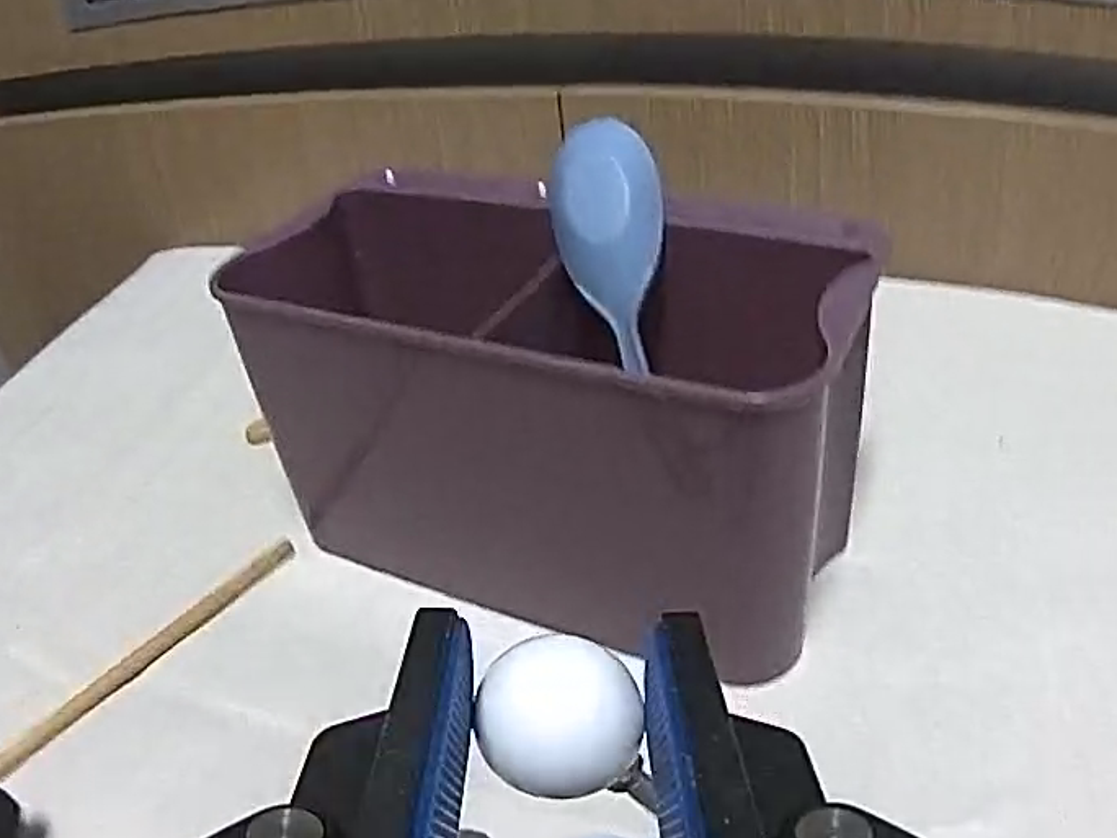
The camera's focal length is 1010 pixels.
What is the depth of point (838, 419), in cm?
25.6
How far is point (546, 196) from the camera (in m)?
0.32
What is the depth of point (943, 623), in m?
0.28
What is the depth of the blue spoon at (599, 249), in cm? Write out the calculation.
True size ≈ 3.1 cm
Endpoints: (558, 257), (663, 238)
Size in the image = √((663 - 558)² + (257 - 238)²) = 107 px
Distance = focal length · true size / size in the image = 1010 · 3.1 / 107 = 29.3 cm
